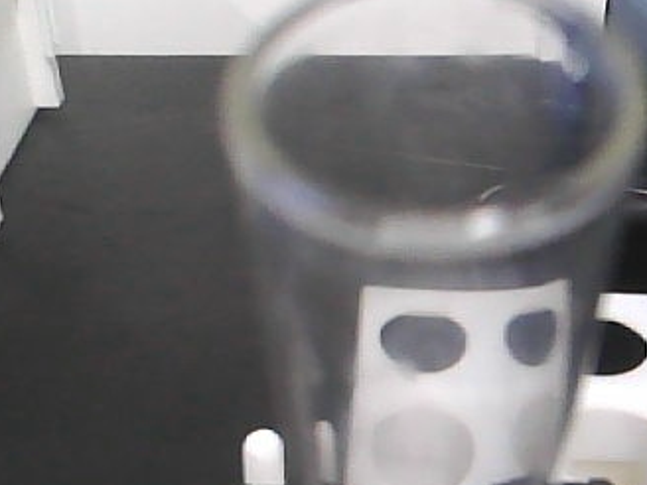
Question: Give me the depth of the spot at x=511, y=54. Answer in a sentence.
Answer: From the look of it, the spot at x=511, y=54 is 90 mm from the camera.

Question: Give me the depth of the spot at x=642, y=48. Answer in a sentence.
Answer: From the look of it, the spot at x=642, y=48 is 542 mm from the camera.

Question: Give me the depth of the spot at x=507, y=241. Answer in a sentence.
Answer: From the look of it, the spot at x=507, y=241 is 68 mm from the camera.

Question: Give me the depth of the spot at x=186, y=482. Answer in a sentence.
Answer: From the look of it, the spot at x=186, y=482 is 300 mm from the camera.

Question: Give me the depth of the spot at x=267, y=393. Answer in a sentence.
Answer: From the look of it, the spot at x=267, y=393 is 335 mm from the camera.

